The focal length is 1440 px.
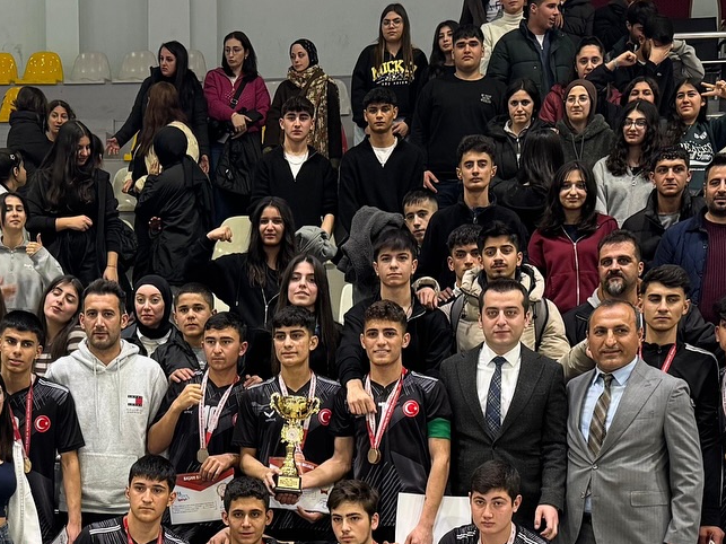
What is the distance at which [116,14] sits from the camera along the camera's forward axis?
1436cm

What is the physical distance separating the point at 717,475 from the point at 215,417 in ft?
6.05

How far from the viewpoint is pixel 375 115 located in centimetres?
744

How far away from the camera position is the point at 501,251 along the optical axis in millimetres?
5673

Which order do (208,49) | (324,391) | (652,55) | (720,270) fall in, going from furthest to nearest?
(208,49) > (652,55) > (720,270) > (324,391)

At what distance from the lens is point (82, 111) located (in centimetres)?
1321

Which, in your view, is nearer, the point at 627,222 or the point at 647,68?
the point at 627,222

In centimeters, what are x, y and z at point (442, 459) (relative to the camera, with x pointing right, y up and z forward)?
(28, -68, 521)

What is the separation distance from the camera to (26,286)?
6.96 meters

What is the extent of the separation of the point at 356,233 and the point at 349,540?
2138 millimetres

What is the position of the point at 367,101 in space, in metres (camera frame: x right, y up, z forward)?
(0.02, 0.89, 7.60)

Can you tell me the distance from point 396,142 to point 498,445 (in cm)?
279

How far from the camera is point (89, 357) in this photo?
18.1 ft

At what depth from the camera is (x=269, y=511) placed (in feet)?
17.1

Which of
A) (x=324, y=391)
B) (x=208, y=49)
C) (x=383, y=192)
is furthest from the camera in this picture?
(x=208, y=49)

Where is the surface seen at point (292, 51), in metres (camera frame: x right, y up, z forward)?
(-0.44, 1.35, 8.95)

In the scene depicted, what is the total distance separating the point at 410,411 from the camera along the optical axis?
5.24m

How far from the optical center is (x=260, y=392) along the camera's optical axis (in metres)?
5.37

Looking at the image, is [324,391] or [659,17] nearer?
[324,391]

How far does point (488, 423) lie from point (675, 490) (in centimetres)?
68

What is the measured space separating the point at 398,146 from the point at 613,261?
2.17m

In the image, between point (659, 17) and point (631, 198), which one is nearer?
point (631, 198)

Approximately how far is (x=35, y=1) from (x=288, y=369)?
1009 cm
